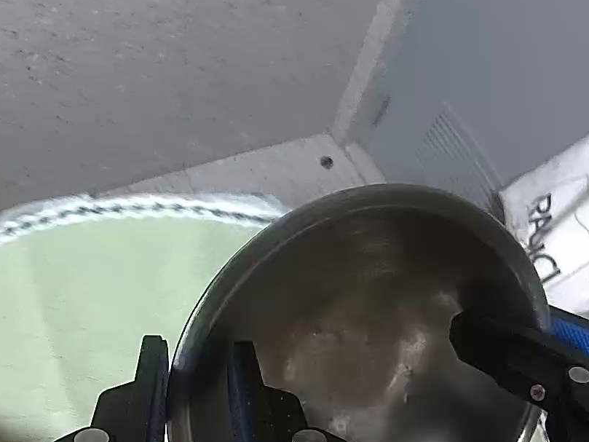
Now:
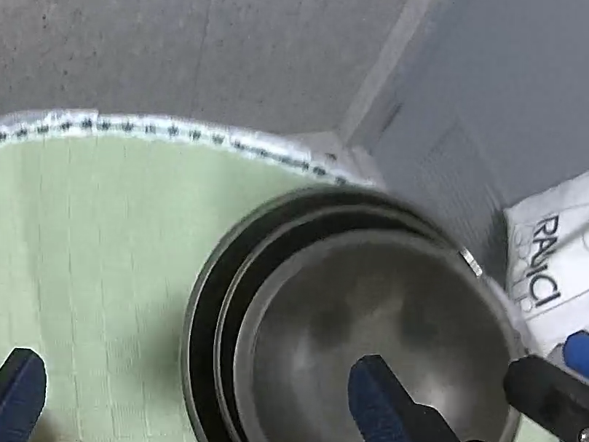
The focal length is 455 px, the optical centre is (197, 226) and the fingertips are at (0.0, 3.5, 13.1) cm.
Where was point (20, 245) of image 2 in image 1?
[41, 325]
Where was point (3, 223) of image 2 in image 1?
[24, 308]
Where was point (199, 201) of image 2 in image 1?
[188, 267]
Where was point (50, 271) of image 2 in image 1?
[70, 345]
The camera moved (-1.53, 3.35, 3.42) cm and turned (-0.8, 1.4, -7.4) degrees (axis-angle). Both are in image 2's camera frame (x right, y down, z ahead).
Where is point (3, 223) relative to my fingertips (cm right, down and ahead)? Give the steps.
Same point in image 1: (24, 308)
Lens distortion: too large to triangulate
Depth by eye ~ 23.0 cm
Right of the camera ~ -10.5 cm
Down from the camera ~ -0.1 cm
Offset = (right, down, depth) - fingertips = (-10.5, -0.1, 23.0) - (0.0, 3.5, 13.1) = (-10.5, -3.6, 9.9) cm
Between the fingers? no
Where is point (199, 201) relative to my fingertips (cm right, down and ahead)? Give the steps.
Same point in image 1: (188, 267)
Lens distortion: small
Without the rotation = (188, 267) rotated by (0.8, -1.4, 7.4) degrees = (172, 258)
Parallax in y = 258 - 201 = 57 px
Pixels from centre = 258 - 226 = 32 px
Depth = (focal length * move down - pixels from centre * move ahead) / parallax = (455 * 3.35 - 32 * 3.42) / 57 = (1524.25 - 109.44) / 57 = 1414.81 / 57 = 24.8 cm
Right of the camera = (x - centre x) * depth / focal length = (199 - 197) * 24.8 / 455 = 0.1 cm
Down from the camera = (y - centre y) * depth / focal length = (201 - 226) * 24.8 / 455 = -1.4 cm
Offset = (right, down, depth) - fingertips = (0.1, -1.4, 24.8) - (0.0, 3.5, 13.1) = (0.1, -4.9, 11.7) cm
Between the fingers? no
